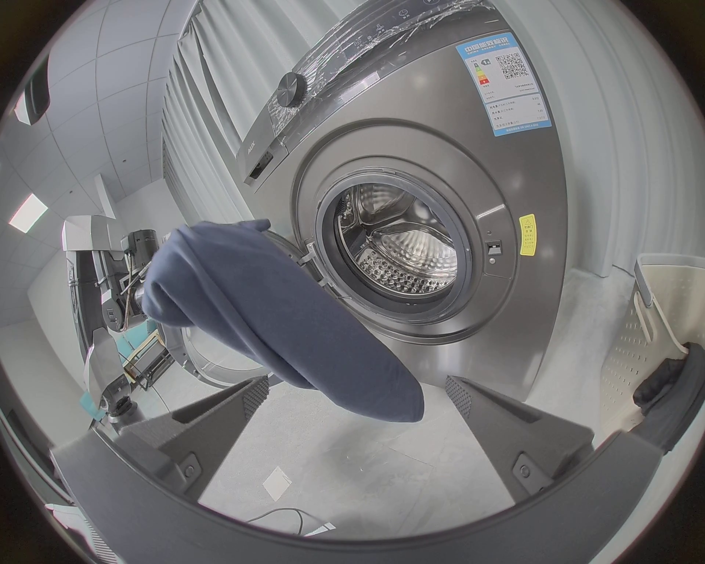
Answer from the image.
* **the point at (364,443) distance from lens:** 46.7 centimeters
* **the point at (347,104) distance to camera:** 20.2 centimeters
* **distant one of the point at (410,297), the point at (220,163):** the point at (220,163)
* **farther target (the point at (477,314), the point at (394,343)):** the point at (394,343)
* **3D distance between the point at (347,104) and the point at (394,343):** 52.0 centimeters
* **the point at (263,418) range from camera:** 68.0 centimeters
* **3D dist the point at (220,163) to the point at (477,314):** 166.9 centimeters
